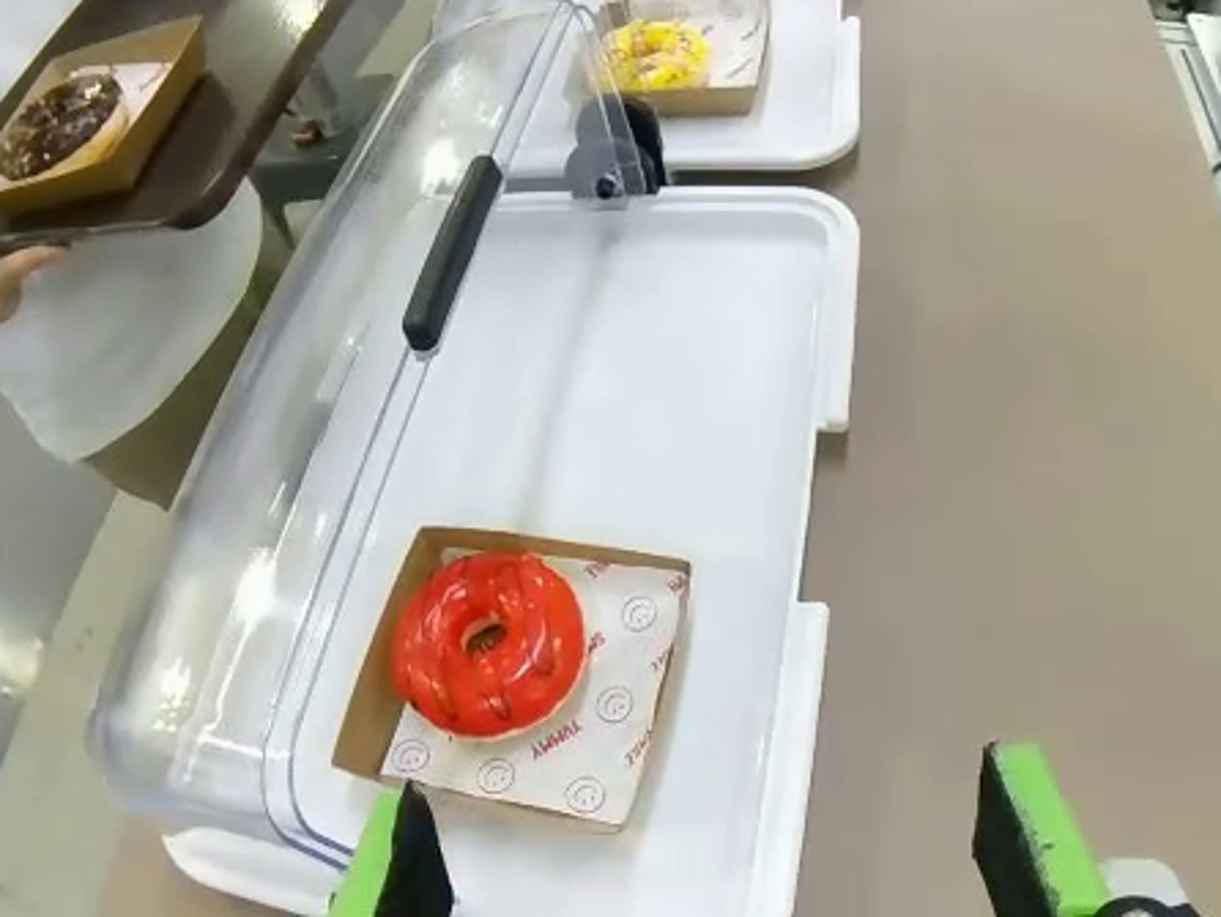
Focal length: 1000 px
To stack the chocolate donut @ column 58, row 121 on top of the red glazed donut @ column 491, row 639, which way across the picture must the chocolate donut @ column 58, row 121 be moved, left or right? right
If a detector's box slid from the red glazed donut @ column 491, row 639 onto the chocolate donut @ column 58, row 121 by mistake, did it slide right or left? left
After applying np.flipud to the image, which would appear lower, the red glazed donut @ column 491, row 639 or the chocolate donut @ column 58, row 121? the chocolate donut
